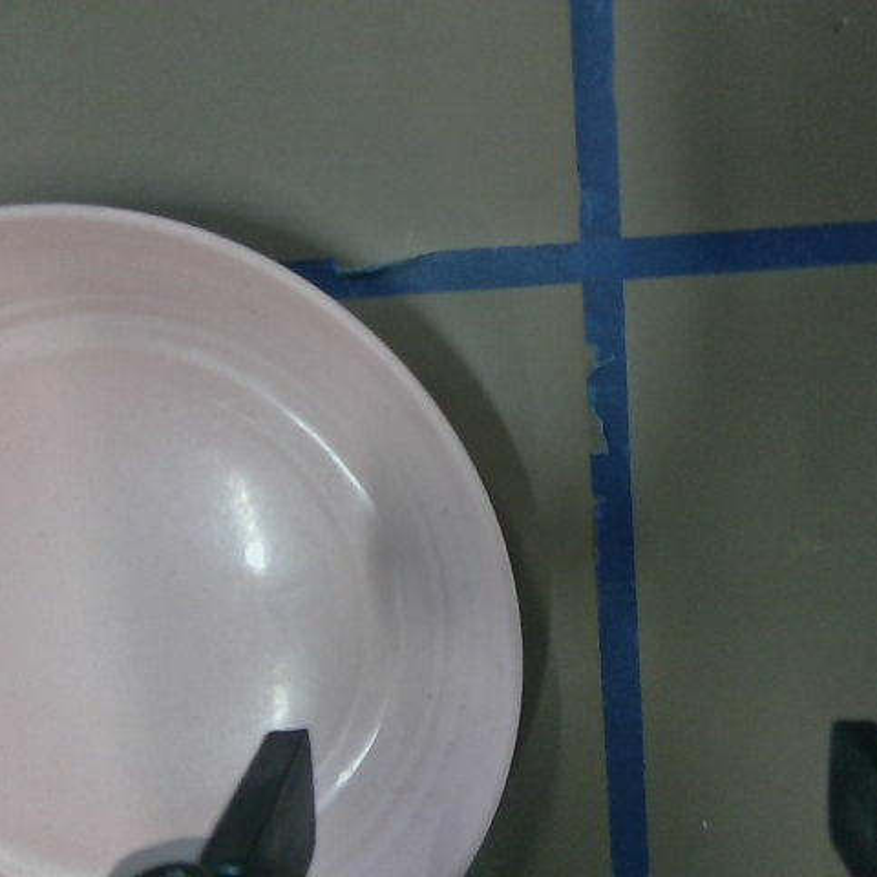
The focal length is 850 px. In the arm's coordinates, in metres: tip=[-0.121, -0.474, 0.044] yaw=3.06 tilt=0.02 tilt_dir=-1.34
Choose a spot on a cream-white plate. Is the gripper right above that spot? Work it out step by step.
Cream-white plate: pixel (205, 528)
Spot straight below the gripper: (551, 644)
Gap right in the picture ≈ -0.087 m
Gap up in the picture ≈ 0.032 m
Picture right, in the arm's axes = (cos(yaw), sin(yaw)) = (cos(3.06), sin(3.06)) = (-0.997, 0.082)
Picture up, in the arm's axes = (-sin(yaw), cos(yaw)) = (-0.082, -0.997)
Move = gap right · picture right + gap up · picture up = -0.087 · (-0.997, 0.082) + 0.032 · (-0.082, -0.997) = (0.084, -0.039) m
New position = tip + move = (-0.121, -0.474) + (0.084, -0.039) = (-0.037, -0.513) m
Length of the move = √(0.084² + (-0.039)²) = 0.093 m
Lined up (within 0.02 m)? 0.093 ≥ 0.02, so no
